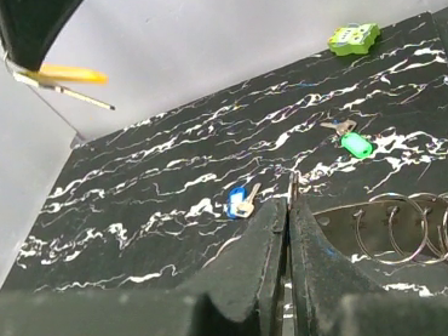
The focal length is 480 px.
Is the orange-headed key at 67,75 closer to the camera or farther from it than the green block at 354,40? Closer
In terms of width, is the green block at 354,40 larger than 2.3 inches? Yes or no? Yes
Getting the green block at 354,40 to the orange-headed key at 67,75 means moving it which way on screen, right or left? Left
